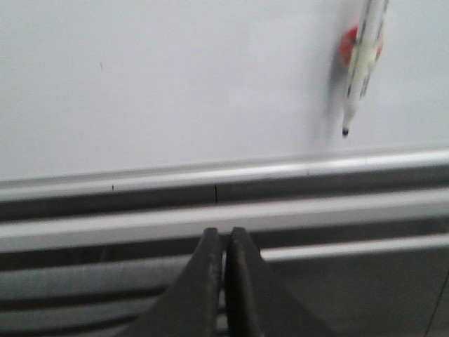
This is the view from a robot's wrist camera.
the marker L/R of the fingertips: right
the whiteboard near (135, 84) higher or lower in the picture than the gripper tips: higher
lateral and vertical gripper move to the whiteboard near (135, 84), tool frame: left: 64 mm, up: 30 mm
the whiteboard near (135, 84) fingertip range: 176 mm
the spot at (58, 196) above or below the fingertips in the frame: above
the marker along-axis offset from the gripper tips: 135 mm
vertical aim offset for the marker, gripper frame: up: 61 mm
